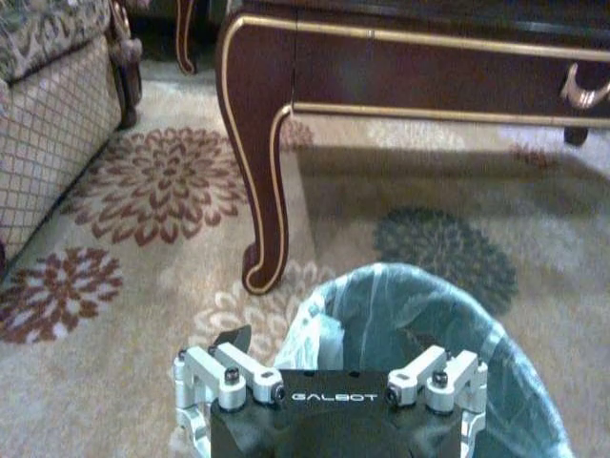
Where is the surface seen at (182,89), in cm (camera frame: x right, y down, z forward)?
(-63.0, -52.8, 153.7)

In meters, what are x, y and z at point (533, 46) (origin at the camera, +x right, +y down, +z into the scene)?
(0.401, -0.247, 0.550)

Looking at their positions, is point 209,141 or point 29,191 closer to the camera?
point 29,191

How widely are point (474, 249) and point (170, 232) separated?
0.853 m

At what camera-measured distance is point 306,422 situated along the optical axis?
113mm

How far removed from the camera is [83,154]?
893 millimetres

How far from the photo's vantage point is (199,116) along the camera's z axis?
134.0cm

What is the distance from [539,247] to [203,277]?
96.7 centimetres

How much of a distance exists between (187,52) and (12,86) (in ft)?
3.813

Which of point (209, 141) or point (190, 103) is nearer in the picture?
point (209, 141)

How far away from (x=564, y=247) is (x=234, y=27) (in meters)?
1.045

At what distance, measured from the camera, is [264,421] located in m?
0.114

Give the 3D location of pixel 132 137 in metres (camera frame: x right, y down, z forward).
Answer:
(-0.664, -0.261, 1.155)

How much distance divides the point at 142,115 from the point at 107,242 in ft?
2.193

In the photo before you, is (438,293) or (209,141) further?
(209,141)

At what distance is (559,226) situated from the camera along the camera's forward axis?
1.011 meters

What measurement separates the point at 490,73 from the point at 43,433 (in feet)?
2.851

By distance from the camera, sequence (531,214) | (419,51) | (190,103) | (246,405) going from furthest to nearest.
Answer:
(190,103)
(531,214)
(419,51)
(246,405)

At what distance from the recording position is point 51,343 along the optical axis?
578 millimetres

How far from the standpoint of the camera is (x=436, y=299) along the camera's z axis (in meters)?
0.351

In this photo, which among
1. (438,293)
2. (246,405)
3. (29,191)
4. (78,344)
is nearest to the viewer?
(246,405)

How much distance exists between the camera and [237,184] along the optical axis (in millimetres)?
999

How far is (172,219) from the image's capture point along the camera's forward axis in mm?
861
